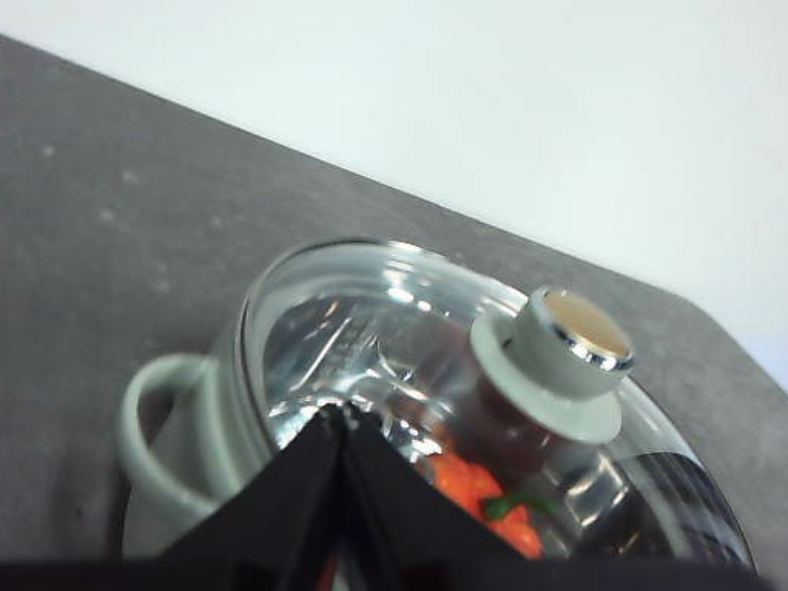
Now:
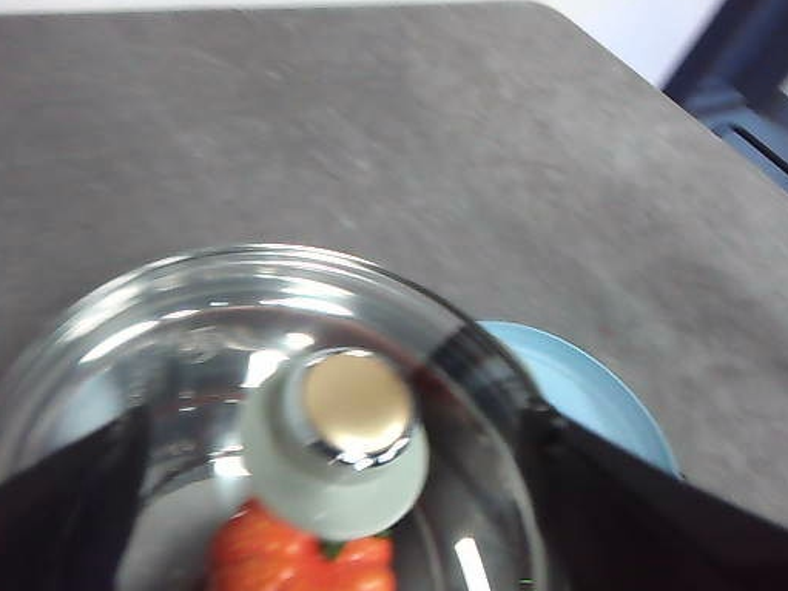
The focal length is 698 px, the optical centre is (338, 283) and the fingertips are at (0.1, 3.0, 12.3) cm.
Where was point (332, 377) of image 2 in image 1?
[567, 304]
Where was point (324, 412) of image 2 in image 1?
[562, 316]
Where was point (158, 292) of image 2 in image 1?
[394, 262]
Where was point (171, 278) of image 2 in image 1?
[404, 258]
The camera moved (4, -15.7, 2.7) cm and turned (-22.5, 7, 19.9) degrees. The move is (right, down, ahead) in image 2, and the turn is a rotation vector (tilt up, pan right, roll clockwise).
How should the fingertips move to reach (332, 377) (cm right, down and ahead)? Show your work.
Match in image 1: (567, 304)
Lens distortion: small
With the camera's turn undone = (567, 304) rotated by (22.5, -7, -19.9) degrees = (436, -44)
Disparity in y = -44 - 377 = -421 px
Pixels from centre = -44 - 283 = -327 px
Depth = (focal length × move down - pixels from centre × move ahead) / disparity = (698 × (-15.7) - (-327) × 2.7) / (-421) = (-10958.6 - (-882.9)) / (-421) = -10075.7 / (-421) = 23.9 cm
Right of the camera = (x - centre x) × depth / focal length = (332 - 338) × 23.9 / 698 = -0.2 cm
Down from the camera = (y - centre y) × depth / focal length = (377 - 283) × 23.9 / 698 = 3.2 cm
From the fingertips = (right, down, depth) - fingertips = (-0.2, 3.2, 23.9) - (0.1, 3.0, 12.3) = (-0.3, 0.2, 11.6) cm
Between the fingers? no
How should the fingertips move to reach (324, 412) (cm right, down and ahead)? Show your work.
Match in image 1: (562, 316)
Lens distortion: small
With the camera's turn undone = (562, 316) rotated by (22.5, -7, -19.9) degrees = (434, -29)
Disparity in y = -29 - 412 = -441 px
Pixels from centre = -29 - 283 = -312 px
Depth = (focal length × move down - pixels from centre × move ahead) / disparity = (698 × (-15.7) - (-312) × 2.7) / (-441) = (-10958.6 - (-842.4)) / (-441) = -10116.2 / (-441) = 22.9 cm
Right of the camera = (x - centre x) × depth / focal length = (324 - 338) × 22.9 / 698 = -0.5 cm
Down from the camera = (y - centre y) × depth / focal length = (412 - 283) × 22.9 / 698 = 4.2 cm
From the fingertips = (right, down, depth) - fingertips = (-0.5, 4.2, 22.9) - (0.1, 3.0, 12.3) = (-0.6, 1.2, 10.6) cm
Between the fingers? no
